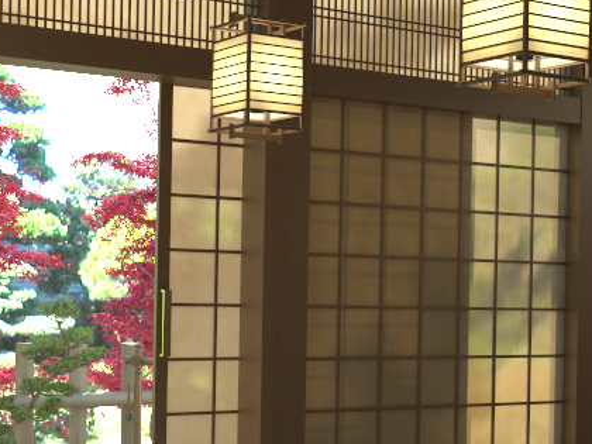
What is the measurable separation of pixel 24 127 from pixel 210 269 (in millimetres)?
6471

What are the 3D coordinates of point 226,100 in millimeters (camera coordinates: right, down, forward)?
(-227, -390, 4057)

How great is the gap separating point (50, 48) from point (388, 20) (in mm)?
1895

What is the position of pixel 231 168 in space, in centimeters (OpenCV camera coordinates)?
(-30, -25, 588)

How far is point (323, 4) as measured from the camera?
6.08 metres

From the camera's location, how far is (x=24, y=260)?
8343 mm

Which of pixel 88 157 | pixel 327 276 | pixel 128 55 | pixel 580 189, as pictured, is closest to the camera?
pixel 128 55

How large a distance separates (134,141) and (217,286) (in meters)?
6.59

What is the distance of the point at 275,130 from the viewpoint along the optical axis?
5781 millimetres

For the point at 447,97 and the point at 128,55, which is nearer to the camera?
the point at 128,55

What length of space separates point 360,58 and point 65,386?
2.72 meters

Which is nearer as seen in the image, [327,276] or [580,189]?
[327,276]

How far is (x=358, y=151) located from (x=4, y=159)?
20.6 ft

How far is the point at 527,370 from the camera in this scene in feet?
22.3

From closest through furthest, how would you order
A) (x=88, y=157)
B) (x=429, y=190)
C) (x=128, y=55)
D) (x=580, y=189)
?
(x=128, y=55) → (x=429, y=190) → (x=580, y=189) → (x=88, y=157)

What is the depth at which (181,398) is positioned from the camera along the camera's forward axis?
223 inches

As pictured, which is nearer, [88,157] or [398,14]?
[398,14]

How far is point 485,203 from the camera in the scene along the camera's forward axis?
6.66m

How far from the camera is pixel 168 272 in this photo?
5.64m

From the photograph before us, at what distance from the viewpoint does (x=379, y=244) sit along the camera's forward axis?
6.24 m

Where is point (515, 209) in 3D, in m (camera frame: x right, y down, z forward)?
(1.15, -0.06, 6.78)

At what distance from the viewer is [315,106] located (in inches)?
238

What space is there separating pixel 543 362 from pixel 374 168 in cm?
153
